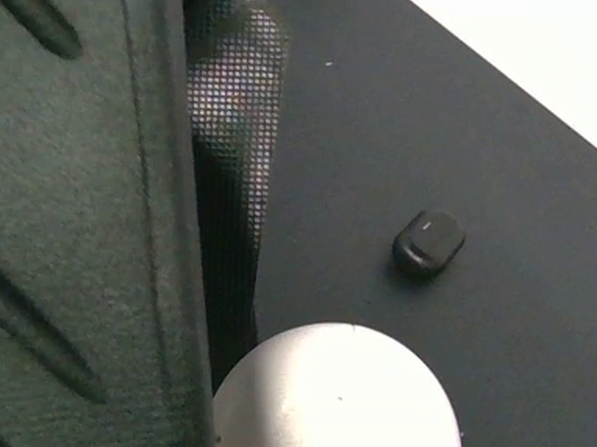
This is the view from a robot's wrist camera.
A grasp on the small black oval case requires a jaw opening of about thirty-eight millimetres.
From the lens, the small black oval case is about four hundred sixty-five millimetres away.
